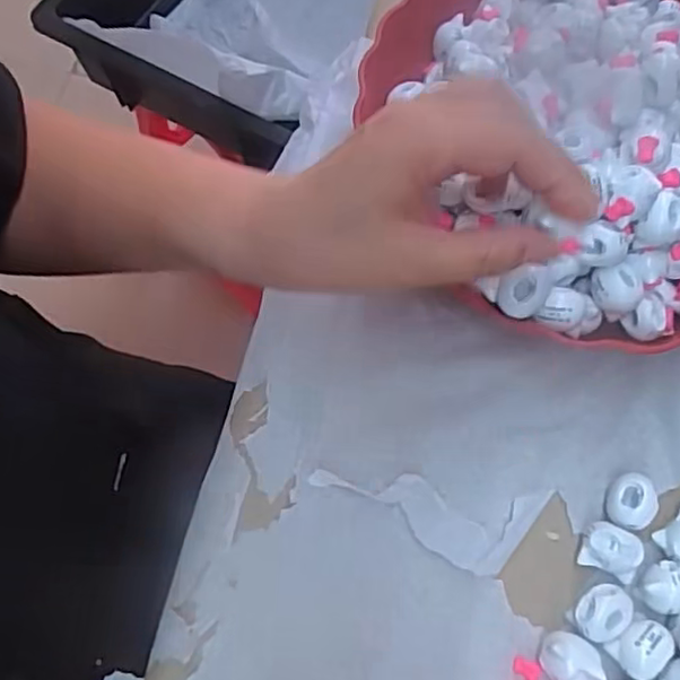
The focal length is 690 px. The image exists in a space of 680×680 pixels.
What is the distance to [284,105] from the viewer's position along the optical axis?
62.0cm

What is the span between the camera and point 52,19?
2.158 feet

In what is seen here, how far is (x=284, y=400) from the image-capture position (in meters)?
0.343

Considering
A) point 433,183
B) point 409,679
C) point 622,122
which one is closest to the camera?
point 433,183

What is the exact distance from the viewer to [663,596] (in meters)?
0.294

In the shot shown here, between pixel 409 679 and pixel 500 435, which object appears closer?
pixel 409 679

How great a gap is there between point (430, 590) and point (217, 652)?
0.319 ft

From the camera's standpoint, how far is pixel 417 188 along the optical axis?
0.238 metres

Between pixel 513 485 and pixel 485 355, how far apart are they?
0.213 ft

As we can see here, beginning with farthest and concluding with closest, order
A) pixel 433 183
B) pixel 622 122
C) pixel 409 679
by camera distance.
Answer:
1. pixel 622 122
2. pixel 409 679
3. pixel 433 183

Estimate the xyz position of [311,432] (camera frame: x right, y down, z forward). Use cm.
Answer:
(-1.4, 4.4, 33.5)

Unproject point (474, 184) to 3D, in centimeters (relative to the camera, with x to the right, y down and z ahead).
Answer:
(6.1, -7.0, 31.1)

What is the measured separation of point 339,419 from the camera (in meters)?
0.337

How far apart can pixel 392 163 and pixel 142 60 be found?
1.600 feet

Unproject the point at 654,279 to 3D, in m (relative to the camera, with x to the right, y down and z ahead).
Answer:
(0.148, -0.028, 0.326)

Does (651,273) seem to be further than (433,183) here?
Yes

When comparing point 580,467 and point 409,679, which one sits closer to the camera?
point 409,679

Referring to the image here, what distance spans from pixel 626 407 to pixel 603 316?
0.048 meters

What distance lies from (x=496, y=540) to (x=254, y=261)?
166mm

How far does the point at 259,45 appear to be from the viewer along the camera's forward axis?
2.457 feet

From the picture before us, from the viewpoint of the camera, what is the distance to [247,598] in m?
0.311

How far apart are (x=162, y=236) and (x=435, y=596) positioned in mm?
198

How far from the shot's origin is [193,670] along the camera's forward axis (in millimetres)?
299
